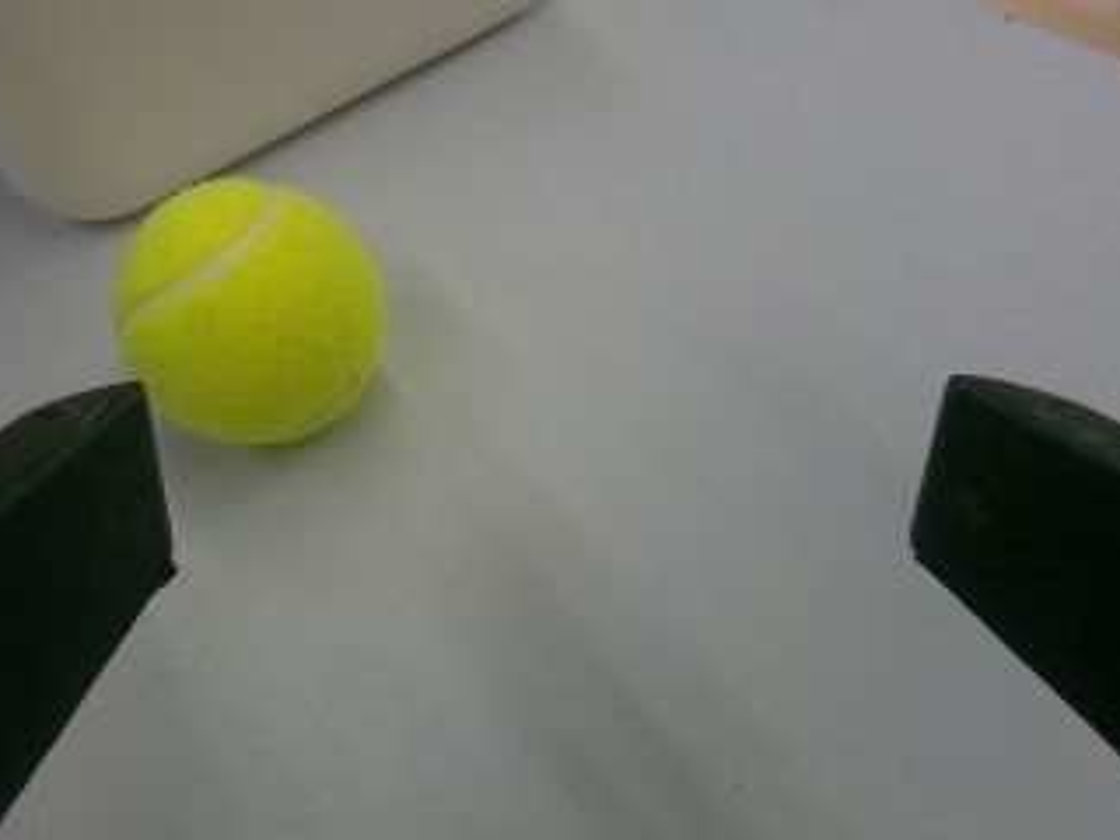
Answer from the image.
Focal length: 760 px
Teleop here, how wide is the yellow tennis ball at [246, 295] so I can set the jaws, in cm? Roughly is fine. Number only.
6

